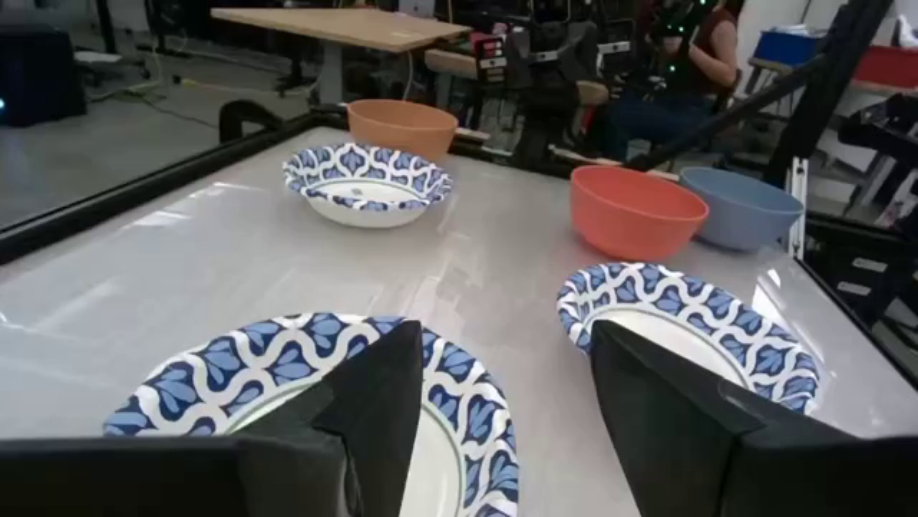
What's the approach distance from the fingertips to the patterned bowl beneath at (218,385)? ~129 mm
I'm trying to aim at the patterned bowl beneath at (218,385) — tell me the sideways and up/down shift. 152 mm to the left / 101 mm down
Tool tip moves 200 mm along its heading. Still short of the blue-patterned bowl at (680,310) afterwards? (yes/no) Yes
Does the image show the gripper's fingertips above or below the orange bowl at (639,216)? Below
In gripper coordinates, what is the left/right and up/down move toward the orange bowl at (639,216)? 176 mm to the right / 66 mm down
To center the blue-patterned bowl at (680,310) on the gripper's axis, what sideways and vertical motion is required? 203 mm to the right / 145 mm down
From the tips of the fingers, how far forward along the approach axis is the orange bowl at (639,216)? ~388 mm
